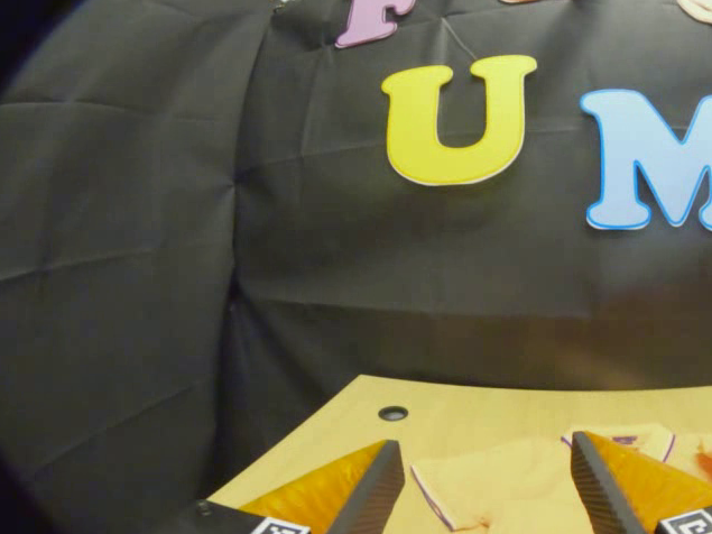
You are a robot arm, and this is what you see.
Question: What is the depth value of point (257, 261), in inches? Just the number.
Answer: 38.8

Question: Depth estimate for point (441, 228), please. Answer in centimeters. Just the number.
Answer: 72.2

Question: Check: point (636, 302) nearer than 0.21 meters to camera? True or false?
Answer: False.

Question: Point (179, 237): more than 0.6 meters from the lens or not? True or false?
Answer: True.

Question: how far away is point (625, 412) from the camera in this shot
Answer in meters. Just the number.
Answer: 0.469

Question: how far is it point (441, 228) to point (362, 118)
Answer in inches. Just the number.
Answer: 14.9

